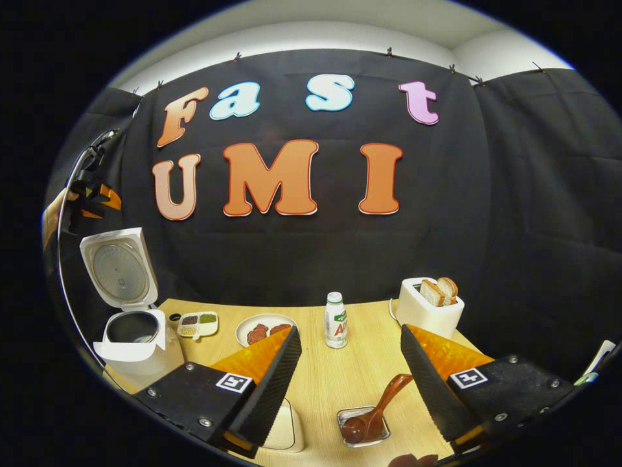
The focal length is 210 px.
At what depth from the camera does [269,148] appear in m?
0.723

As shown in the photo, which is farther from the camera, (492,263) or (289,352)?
(492,263)

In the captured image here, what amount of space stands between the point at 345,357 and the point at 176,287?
2.950 ft

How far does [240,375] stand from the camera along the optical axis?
72 mm

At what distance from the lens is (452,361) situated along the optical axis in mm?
69

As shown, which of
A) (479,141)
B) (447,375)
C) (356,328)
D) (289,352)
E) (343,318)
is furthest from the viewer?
(479,141)

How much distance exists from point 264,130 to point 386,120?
48.4 centimetres

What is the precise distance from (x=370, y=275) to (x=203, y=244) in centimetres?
73.5

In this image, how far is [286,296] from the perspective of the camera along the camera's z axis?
85.7 cm

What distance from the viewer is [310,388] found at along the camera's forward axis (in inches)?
13.72

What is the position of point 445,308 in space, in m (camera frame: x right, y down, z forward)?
(0.312, 0.205, 0.388)

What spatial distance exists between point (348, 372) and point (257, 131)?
3.071 ft

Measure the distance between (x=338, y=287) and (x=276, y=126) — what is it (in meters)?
0.779

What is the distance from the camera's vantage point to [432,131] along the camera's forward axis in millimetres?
683

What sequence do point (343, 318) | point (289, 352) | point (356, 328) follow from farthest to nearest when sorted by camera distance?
point (356, 328) → point (343, 318) → point (289, 352)

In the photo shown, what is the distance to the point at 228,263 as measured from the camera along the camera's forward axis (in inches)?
32.63

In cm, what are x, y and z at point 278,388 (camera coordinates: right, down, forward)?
(-2.2, 9.2, 8.0)

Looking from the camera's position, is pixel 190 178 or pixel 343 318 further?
pixel 190 178

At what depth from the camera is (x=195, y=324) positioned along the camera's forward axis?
59.8 centimetres

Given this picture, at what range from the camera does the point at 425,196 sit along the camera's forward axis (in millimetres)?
750

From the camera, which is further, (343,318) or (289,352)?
(343,318)

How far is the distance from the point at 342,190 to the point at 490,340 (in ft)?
3.596

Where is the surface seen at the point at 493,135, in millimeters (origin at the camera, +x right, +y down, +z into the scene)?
(860, -572, 606)
